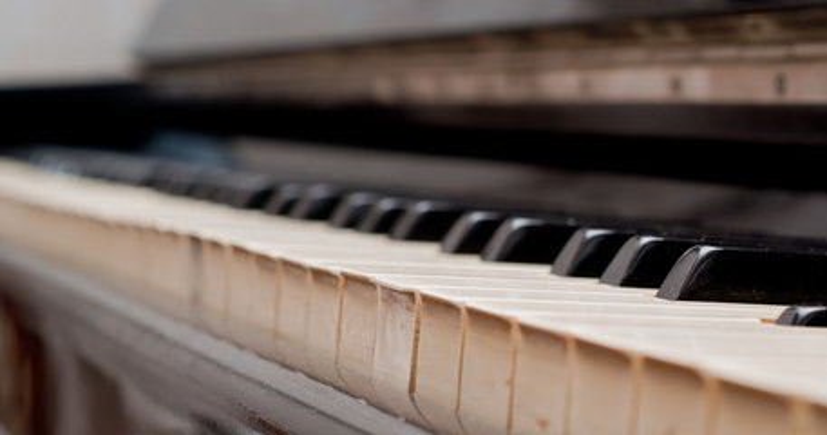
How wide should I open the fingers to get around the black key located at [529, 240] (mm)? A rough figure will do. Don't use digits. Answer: twelve millimetres
